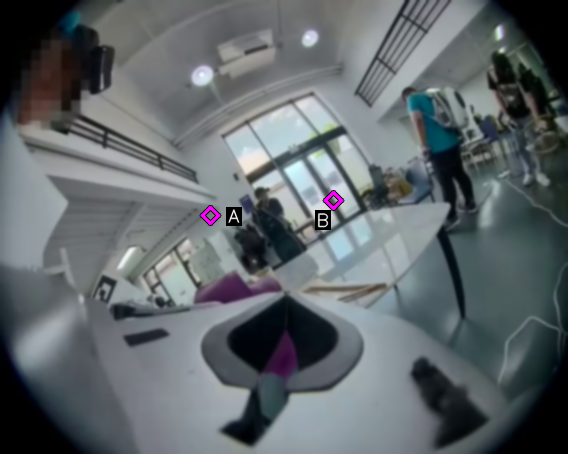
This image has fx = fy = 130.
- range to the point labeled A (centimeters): 356
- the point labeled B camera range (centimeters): 384
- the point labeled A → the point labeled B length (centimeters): 367
